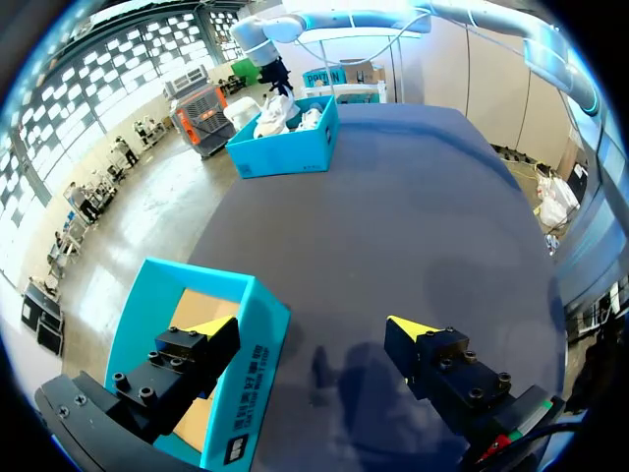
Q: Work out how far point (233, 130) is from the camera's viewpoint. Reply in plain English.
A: Somewhere near 297.0 centimeters.
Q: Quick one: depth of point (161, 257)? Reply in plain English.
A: 179.0 centimeters or so.
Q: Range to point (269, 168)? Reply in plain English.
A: Roughly 61.3 centimeters.
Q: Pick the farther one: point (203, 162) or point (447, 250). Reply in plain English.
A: It would be point (203, 162).
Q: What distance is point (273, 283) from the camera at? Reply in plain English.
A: 40.4 centimeters from the camera.
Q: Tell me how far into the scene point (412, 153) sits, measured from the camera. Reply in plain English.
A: It's 56.3 centimeters away.
